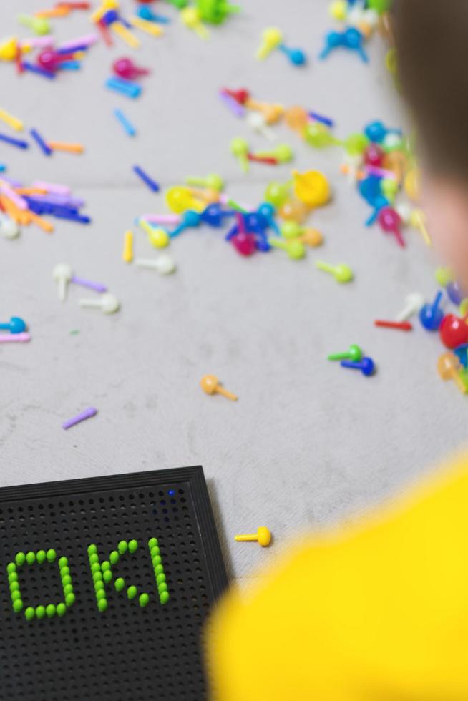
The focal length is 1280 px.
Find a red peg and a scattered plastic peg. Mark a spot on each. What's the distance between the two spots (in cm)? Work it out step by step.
Red peg: at (391, 222), depth ≈ 83.7 cm
Scattered plastic peg: at (158, 264), depth ≈ 80.8 cm
Difference in the image plane ≈ 15.3 cm
Depth difference = 83.7 - 80.8 = 2.9 cm
Total distance = sqrt(difference in the image plane^2 + depth difference^2) = sqrt(15.3^2 + 2.9^2) = 15.6 cm
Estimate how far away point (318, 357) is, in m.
0.785
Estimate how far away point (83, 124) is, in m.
0.875
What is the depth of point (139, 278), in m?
0.805
